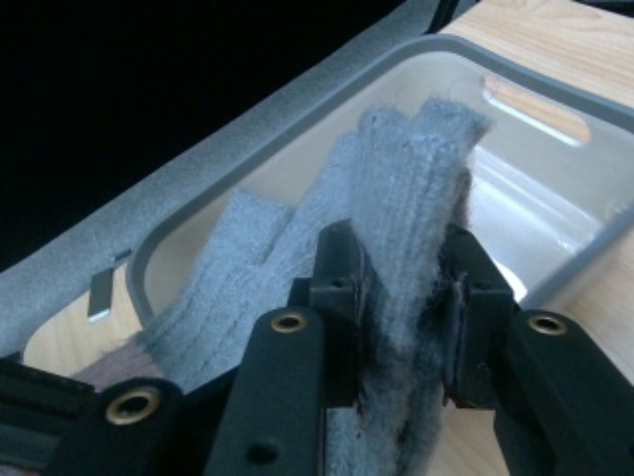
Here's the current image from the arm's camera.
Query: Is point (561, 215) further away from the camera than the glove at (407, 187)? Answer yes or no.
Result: Yes
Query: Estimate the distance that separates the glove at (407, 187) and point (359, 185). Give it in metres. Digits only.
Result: 0.026
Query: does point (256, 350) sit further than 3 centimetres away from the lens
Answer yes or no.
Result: Yes
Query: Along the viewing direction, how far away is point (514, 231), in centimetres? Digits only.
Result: 28.6
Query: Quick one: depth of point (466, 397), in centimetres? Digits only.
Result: 7.9
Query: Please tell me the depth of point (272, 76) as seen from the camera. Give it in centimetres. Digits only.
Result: 133.7
